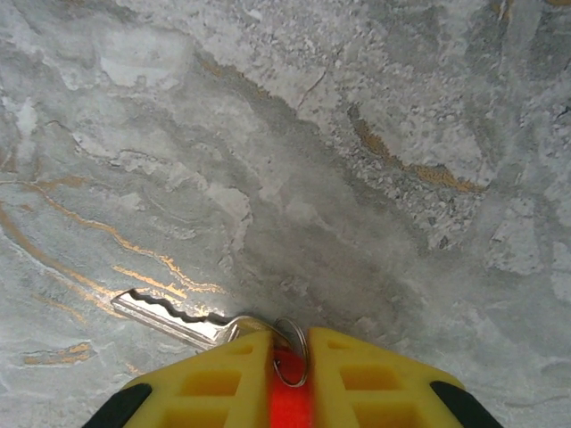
<question>Distance of the key at (170, 316) from the lens? Measure in inches.</question>
<answer>4.0 in</answer>
<question>Where along the depth axis is the spot at pixel (519, 47), counting from the camera? Measure in inches.</question>
<answer>3.2 in</answer>
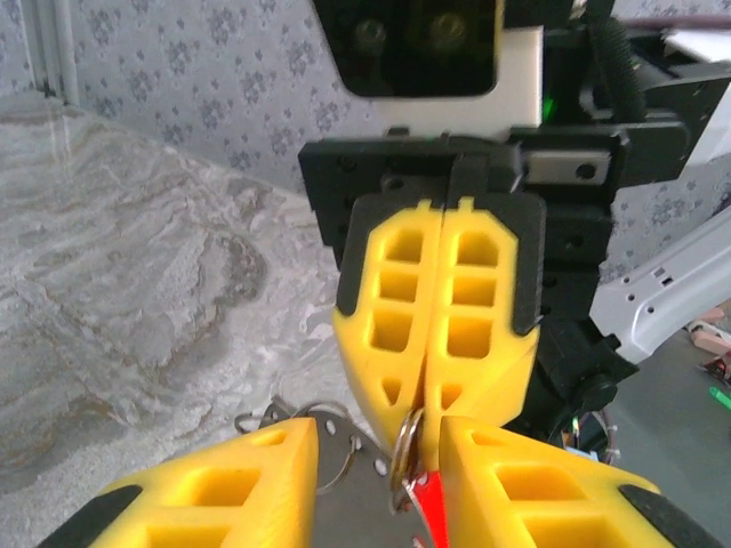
<question>Distance of the spot at pixel (554, 312) from the lens? Measure in inches.</question>
<answer>6.5 in</answer>
<question>Where along the depth axis is the spot at pixel (650, 254), counting from the camera? Measure in inches.</question>
<answer>27.8 in</answer>
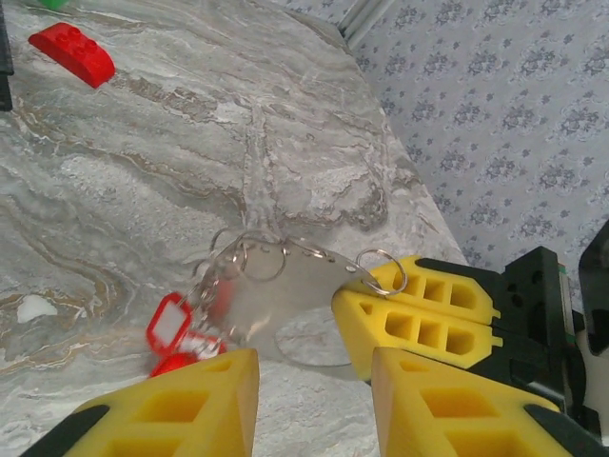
<question>Distance of the spot at pixel (581, 114) from the lens? Measure in inches.</question>
<answer>22.0 in</answer>
<question>Where along the depth axis is the spot at pixel (457, 190), counting from the camera? Measure in inches.</question>
<answer>27.8 in</answer>
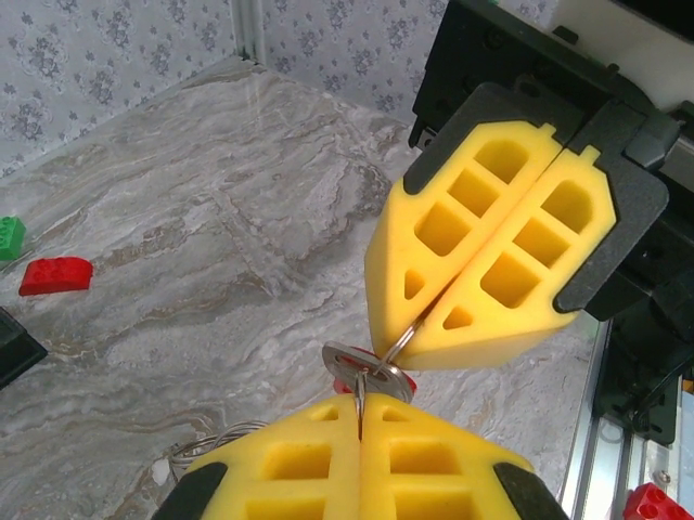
<question>Distance of the small flat metal key at (369, 368) from the lens? Measure in inches.</question>
<answer>4.1 in</answer>
<question>Where along the depth axis is the spot at pixel (163, 488), counting from the camera? Measure in inches.</question>
<answer>13.1 in</answer>
